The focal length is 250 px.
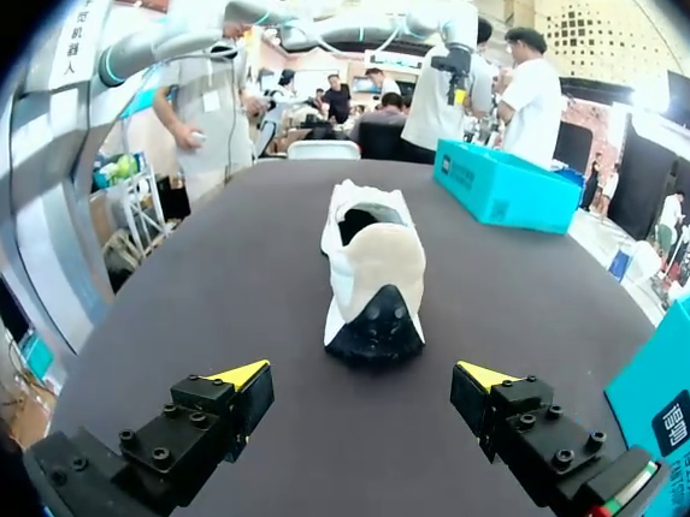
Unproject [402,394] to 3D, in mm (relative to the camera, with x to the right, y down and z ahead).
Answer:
(47, 113, 184)

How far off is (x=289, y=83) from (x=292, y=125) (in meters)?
0.63

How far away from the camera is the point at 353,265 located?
179 millimetres

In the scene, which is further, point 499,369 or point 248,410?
point 499,369

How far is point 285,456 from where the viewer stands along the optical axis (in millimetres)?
138

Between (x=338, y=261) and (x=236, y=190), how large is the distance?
56.3 centimetres

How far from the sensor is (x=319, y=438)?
0.500 ft

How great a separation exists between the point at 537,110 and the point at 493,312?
4.038 feet

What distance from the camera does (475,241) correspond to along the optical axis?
16.45 inches

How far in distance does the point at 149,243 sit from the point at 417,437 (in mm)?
2301

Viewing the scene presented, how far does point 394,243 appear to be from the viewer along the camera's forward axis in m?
0.17

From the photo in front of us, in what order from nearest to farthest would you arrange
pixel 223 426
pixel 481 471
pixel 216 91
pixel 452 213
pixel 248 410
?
pixel 223 426, pixel 248 410, pixel 481 471, pixel 452 213, pixel 216 91

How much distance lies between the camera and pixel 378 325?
18.0cm

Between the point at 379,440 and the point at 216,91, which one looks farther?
the point at 216,91

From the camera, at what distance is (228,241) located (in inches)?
15.69

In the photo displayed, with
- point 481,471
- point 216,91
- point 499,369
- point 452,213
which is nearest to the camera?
point 481,471

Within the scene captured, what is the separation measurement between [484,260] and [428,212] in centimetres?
19.3

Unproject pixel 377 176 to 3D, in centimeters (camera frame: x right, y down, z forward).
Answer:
(9.7, -25.5, 74.7)

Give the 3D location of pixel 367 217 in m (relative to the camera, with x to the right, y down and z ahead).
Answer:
(0.023, -0.042, 0.251)

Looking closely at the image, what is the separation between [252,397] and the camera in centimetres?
8.9

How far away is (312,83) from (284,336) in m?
6.84

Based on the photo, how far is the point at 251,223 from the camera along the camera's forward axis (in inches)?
17.91
